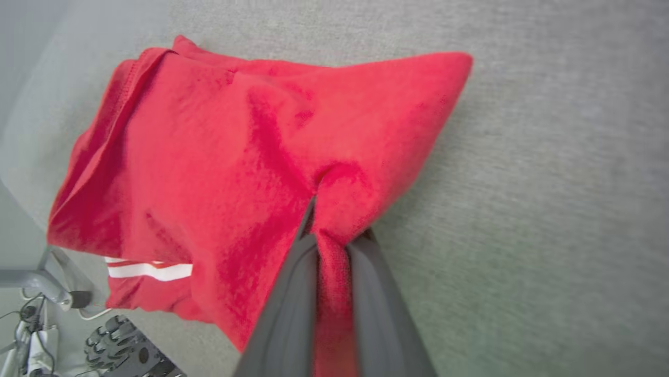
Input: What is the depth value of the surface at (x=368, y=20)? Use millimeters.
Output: 161 millimeters
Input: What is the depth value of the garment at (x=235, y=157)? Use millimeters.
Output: 124 millimeters
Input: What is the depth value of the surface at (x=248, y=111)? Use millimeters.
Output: 126 millimeters
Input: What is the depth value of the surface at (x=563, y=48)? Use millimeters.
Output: 119 millimeters
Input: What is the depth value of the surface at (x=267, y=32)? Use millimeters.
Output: 187 millimeters
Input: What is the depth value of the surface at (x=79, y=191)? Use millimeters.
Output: 156 millimeters
